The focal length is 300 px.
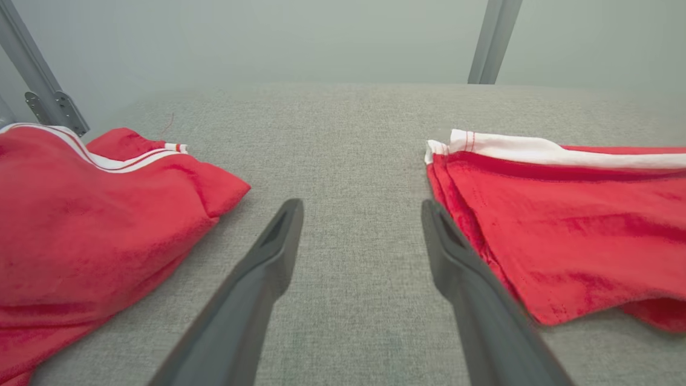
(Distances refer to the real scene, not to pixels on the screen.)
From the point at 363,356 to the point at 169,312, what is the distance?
0.359ft

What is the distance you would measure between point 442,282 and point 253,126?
0.27 m

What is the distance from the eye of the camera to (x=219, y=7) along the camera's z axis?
1.925 ft

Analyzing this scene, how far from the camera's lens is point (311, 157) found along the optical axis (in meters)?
0.26

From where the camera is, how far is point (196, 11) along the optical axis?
59.0 cm

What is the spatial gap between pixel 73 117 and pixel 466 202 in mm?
958

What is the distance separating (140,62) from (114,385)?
72.9 centimetres

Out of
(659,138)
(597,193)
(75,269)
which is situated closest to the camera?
(75,269)

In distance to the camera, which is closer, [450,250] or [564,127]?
[450,250]

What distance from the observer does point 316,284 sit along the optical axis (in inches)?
6.83

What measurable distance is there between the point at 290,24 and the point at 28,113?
0.68 meters

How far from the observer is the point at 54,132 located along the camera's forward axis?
18.2cm

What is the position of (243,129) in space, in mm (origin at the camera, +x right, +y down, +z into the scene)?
(-99, -63, 297)

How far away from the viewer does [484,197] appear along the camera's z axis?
0.20m

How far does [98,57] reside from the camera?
649 mm

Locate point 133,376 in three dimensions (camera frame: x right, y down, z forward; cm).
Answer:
(-10.3, 9.0, 14.3)

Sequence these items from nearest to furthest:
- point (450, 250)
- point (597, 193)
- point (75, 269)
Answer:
point (450, 250), point (75, 269), point (597, 193)

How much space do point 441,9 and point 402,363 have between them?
663mm

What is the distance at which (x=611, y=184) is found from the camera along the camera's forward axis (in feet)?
0.69

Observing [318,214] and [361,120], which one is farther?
[361,120]

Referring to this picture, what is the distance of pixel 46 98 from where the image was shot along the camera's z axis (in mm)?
695

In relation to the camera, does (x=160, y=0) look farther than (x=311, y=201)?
Yes

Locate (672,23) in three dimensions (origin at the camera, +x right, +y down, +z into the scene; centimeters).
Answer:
(74.3, -38.4, 59.0)
